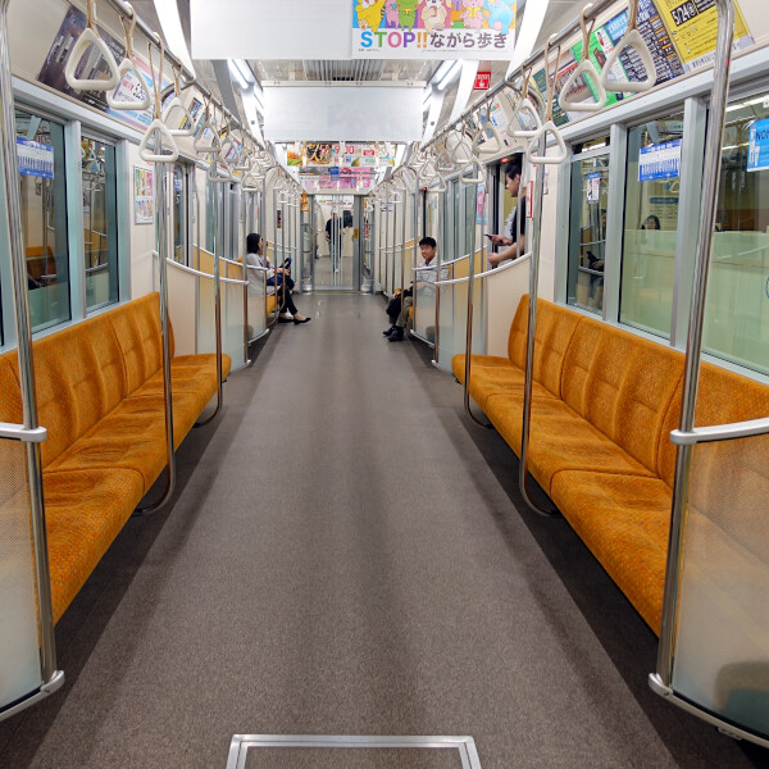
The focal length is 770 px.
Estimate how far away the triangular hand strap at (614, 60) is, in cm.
166.3
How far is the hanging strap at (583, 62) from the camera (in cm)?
197.3
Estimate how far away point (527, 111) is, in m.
2.80
